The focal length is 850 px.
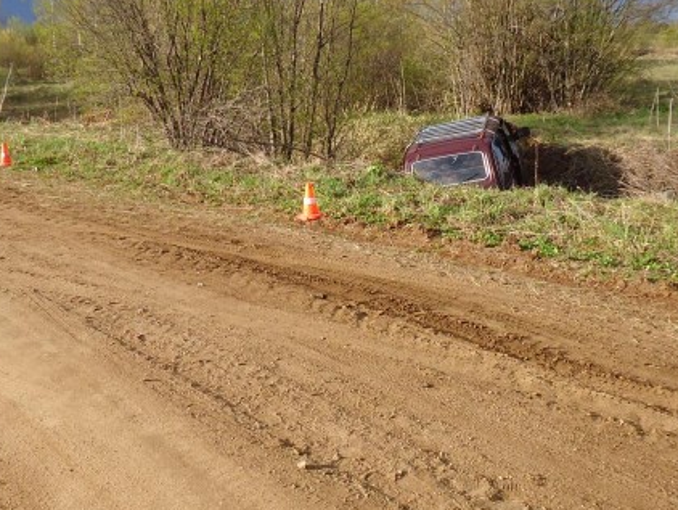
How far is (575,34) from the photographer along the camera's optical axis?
28.1m

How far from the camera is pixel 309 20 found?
614 inches

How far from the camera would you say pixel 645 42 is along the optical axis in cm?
2928

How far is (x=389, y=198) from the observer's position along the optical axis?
9.81 metres

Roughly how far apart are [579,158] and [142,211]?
1181 centimetres

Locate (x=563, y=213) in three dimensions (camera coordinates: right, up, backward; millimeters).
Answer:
(2302, 433, -8718)

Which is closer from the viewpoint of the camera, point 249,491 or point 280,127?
point 249,491

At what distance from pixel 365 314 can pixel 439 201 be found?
135 inches

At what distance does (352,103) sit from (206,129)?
592cm

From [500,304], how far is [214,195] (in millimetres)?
5333

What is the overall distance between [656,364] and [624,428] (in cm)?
102

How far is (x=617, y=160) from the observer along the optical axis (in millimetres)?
17734

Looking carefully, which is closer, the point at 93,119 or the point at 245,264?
the point at 245,264

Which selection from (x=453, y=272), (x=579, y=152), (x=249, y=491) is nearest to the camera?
(x=249, y=491)

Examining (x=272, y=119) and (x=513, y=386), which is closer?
(x=513, y=386)

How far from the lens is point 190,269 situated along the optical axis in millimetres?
7714

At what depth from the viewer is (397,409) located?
489 centimetres

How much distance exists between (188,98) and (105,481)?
487 inches

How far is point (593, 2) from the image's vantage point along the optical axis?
27.9 m

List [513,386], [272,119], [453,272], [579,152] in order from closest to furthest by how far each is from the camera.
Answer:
[513,386] < [453,272] < [272,119] < [579,152]

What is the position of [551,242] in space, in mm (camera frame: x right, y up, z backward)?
(2059, 128, -8219)

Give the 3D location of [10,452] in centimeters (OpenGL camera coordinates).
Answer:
(-175, -105, -454)

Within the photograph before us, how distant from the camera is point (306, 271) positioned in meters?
7.68
